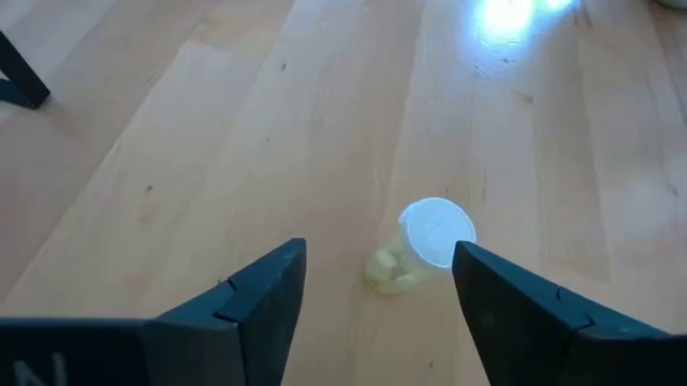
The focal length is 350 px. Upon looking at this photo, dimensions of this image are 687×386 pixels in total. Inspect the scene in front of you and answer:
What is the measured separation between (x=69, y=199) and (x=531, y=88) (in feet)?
1.007

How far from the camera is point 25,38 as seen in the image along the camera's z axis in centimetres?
18.8

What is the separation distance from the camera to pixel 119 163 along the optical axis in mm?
170

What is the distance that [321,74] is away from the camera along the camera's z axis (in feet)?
0.740

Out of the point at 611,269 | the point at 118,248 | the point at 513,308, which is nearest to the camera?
the point at 513,308

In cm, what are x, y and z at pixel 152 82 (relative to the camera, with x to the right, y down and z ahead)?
(-10.9, -6.5, 19.4)

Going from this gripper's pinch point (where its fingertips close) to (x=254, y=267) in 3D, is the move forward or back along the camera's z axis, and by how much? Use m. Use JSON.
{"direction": "back", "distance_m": 0.027}

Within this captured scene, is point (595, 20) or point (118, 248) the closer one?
point (118, 248)

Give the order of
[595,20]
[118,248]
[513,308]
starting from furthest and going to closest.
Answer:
[595,20]
[118,248]
[513,308]

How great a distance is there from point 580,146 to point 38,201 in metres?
0.330

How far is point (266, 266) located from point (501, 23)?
12.32 inches

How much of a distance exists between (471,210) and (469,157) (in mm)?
39

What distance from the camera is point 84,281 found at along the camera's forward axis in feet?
0.480

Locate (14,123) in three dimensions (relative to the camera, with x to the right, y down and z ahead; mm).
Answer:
(-163, -36, 168)

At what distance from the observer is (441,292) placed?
0.590 ft

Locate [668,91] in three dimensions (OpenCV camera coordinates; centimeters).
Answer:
(29.3, -9.6, 31.2)

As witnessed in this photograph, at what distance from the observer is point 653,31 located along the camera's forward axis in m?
0.356

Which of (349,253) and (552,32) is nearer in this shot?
(349,253)

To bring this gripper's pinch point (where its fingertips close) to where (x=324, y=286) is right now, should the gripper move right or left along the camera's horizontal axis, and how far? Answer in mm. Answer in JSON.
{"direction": "left", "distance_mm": 20}

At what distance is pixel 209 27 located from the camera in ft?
0.727

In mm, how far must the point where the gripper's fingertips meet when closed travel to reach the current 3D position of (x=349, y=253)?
69

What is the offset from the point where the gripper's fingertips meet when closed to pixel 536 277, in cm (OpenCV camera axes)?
(3.3, -0.1, -3.0)

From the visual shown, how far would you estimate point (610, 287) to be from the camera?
20.6cm

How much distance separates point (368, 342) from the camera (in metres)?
0.161

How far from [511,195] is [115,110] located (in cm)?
23.3

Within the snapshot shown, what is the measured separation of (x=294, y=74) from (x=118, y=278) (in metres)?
0.149

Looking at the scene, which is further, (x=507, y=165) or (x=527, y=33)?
(x=527, y=33)
